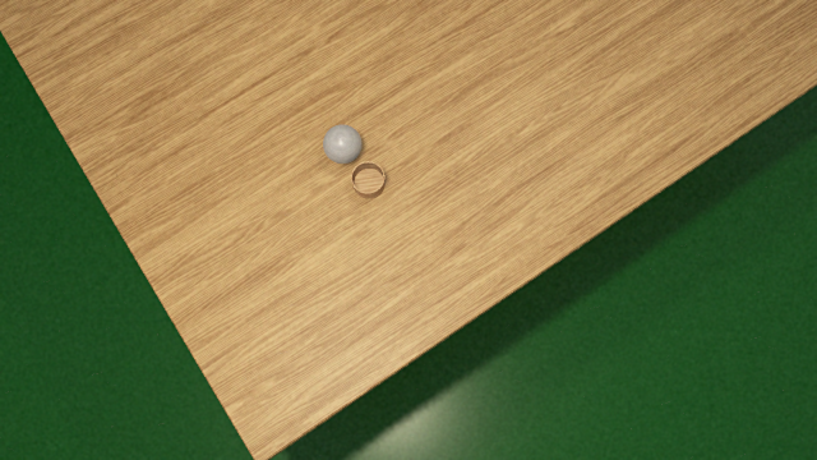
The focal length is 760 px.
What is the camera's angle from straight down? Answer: 14°.
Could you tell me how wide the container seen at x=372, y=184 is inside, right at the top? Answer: 4.5 centimetres.
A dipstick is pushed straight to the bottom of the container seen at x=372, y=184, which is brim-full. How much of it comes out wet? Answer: 2.4 centimetres.
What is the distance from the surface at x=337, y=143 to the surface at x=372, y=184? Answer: 8.2 centimetres.
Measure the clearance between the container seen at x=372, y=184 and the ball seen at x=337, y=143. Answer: 1.1 centimetres.
